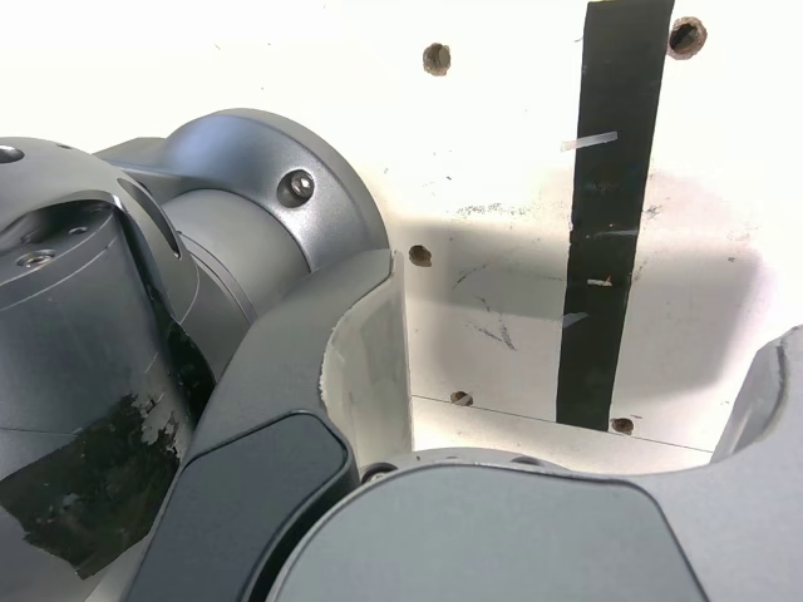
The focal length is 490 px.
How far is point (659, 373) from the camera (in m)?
0.178
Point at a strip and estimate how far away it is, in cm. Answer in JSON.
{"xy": [625, 31], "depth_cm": 12.7}
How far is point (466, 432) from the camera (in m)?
0.231
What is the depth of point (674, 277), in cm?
15.7
